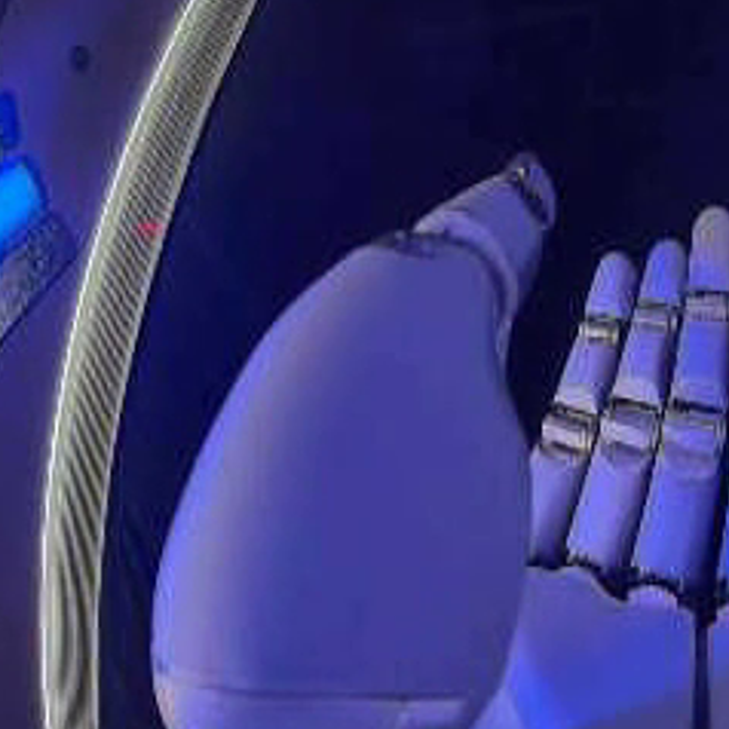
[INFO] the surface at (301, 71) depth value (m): 1.2
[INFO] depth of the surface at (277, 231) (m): 1.1
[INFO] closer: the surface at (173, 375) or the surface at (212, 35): surface at (173, 375)
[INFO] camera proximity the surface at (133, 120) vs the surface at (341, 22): surface at (341, 22)
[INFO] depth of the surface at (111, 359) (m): 1.5
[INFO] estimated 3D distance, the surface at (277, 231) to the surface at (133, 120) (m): 0.9
